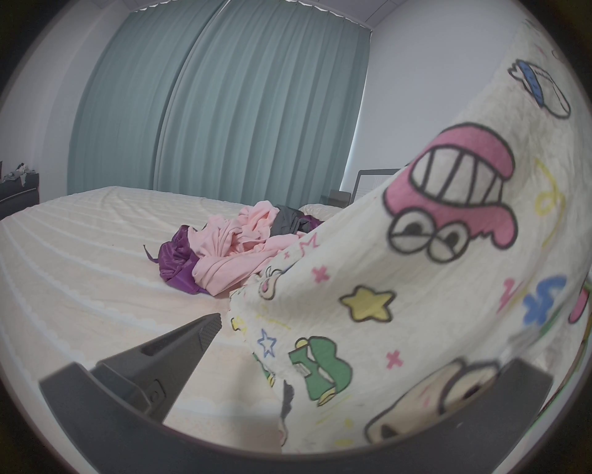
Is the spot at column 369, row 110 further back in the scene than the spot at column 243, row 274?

yes

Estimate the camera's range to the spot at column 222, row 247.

Maybe 0.265 m.

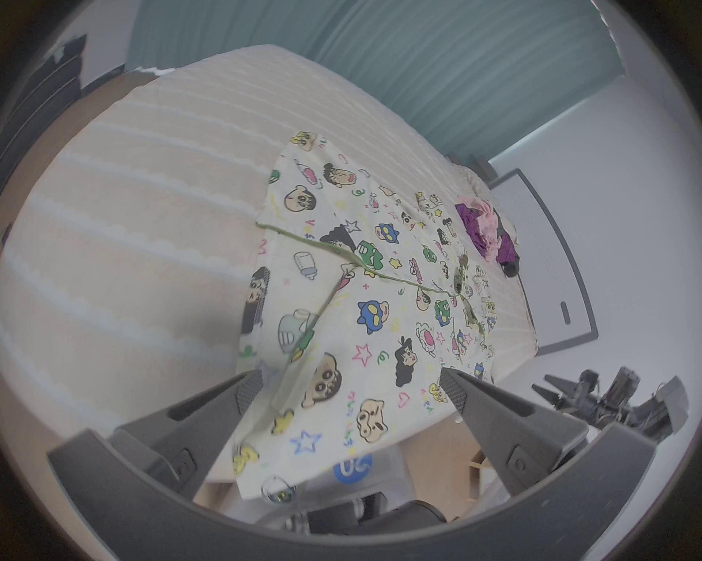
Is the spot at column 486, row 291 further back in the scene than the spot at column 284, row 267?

yes

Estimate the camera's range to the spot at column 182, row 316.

Maybe 0.124 m.

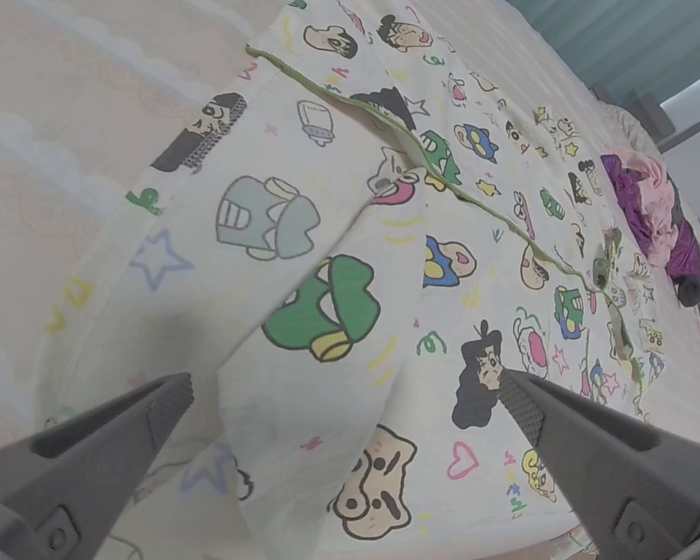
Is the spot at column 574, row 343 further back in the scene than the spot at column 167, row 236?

yes

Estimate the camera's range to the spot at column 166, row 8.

Maybe 0.140 m.

